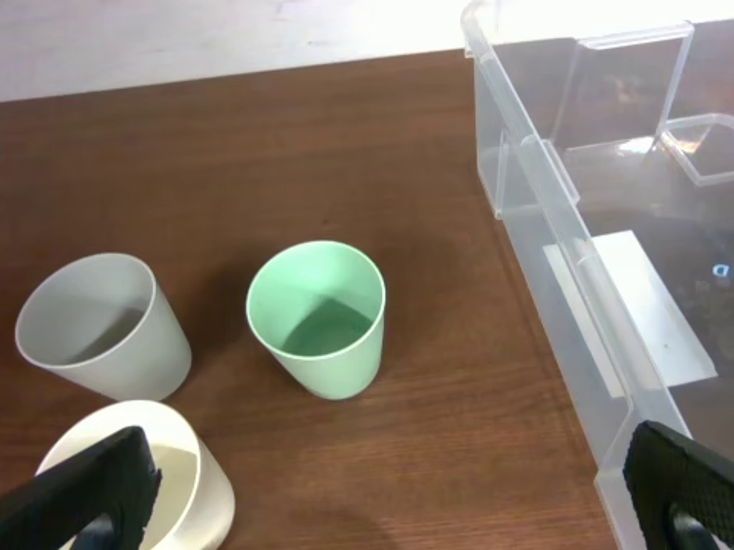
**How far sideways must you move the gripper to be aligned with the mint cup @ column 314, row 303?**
Approximately 2.1 in to the left.

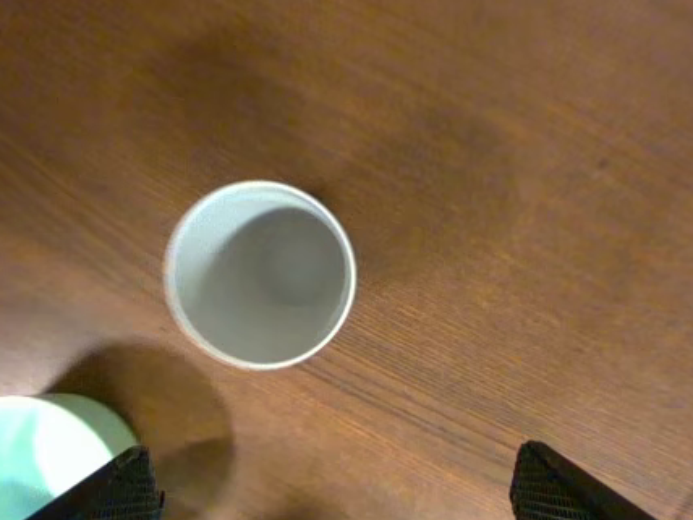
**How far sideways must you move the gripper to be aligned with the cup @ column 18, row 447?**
Approximately 7.9 in to the left.

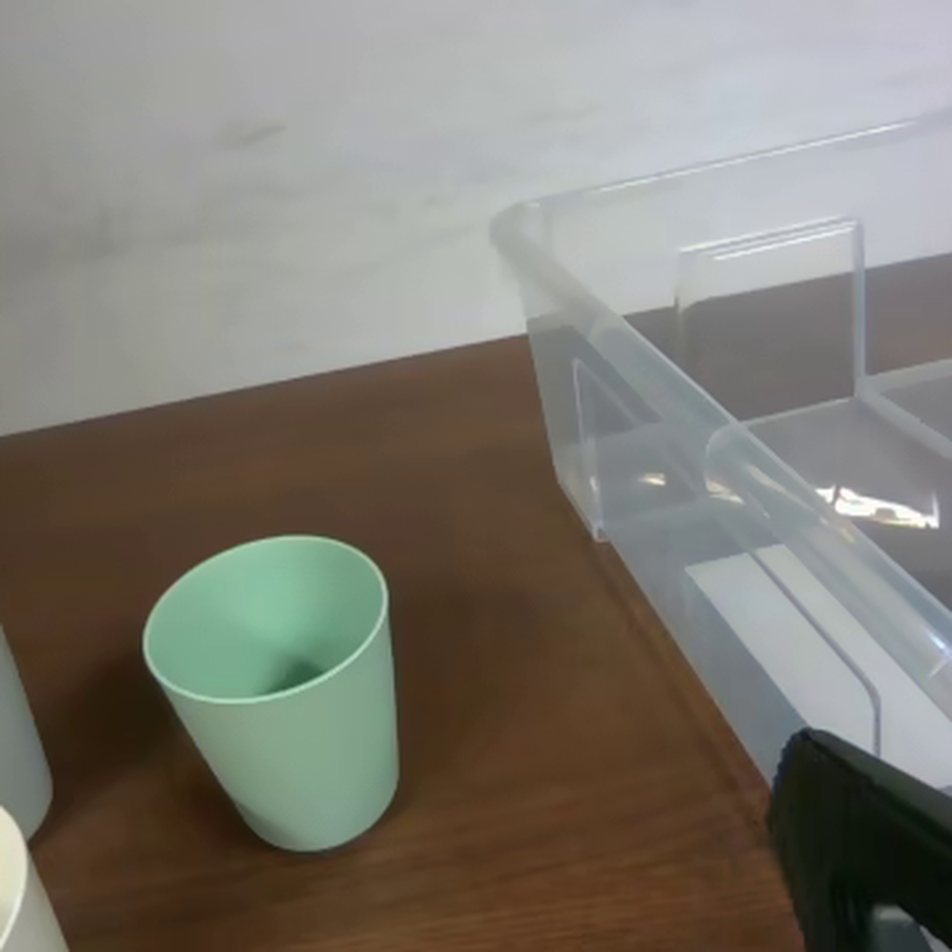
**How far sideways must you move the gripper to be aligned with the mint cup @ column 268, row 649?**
Approximately 1.5 in to the left.

